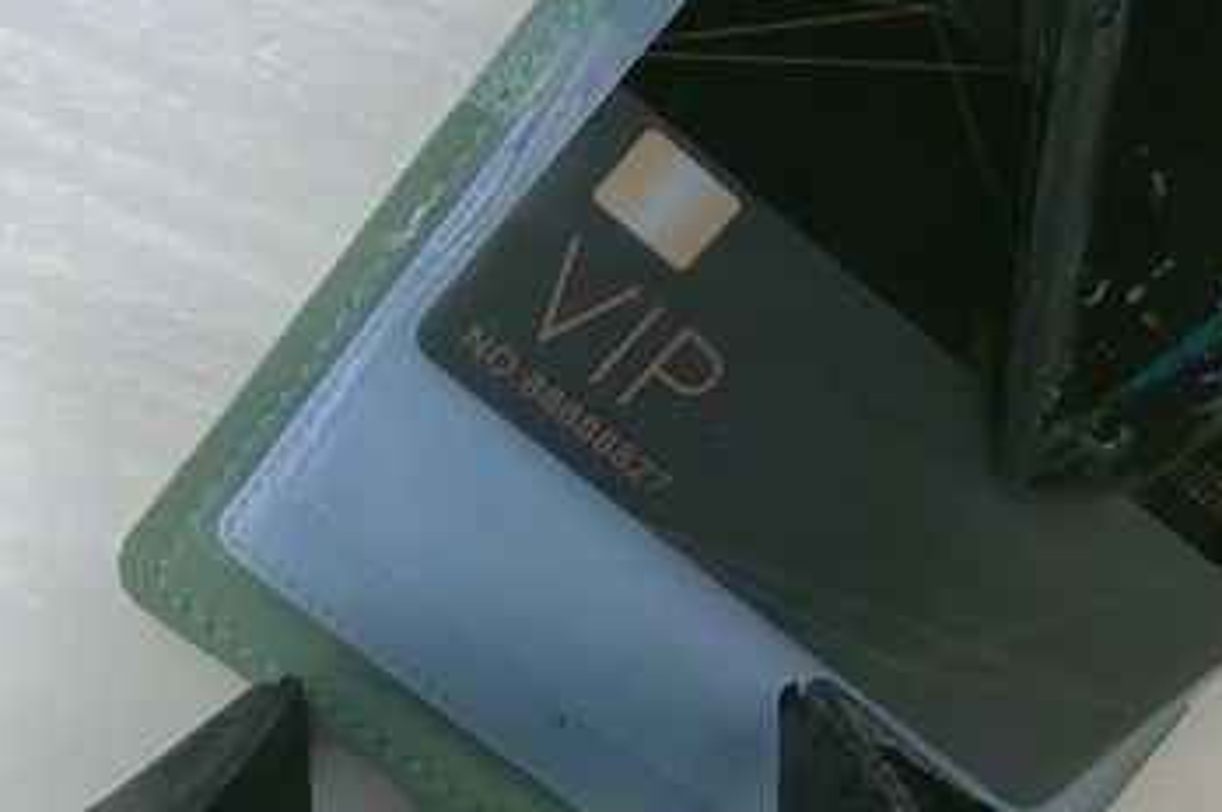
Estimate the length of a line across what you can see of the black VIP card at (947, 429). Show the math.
Physical size ≈ 8.2 cm
Edges: (603, 108), (1204, 669)
Apparent size = √((1204 - 603)² + (669 - 108)²) = 822 px
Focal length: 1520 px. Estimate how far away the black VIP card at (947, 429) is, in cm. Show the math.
Depth = focal length × physical size / apparent size = 1520 × 8.2 / 822 = 15.2 cm
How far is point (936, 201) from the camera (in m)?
0.14
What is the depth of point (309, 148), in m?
0.14
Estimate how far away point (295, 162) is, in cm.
14.5
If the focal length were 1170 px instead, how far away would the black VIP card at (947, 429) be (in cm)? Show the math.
Depth = focal length × physical size / apparent size = 1170 × 8.2 / 822 = 11.7 cm
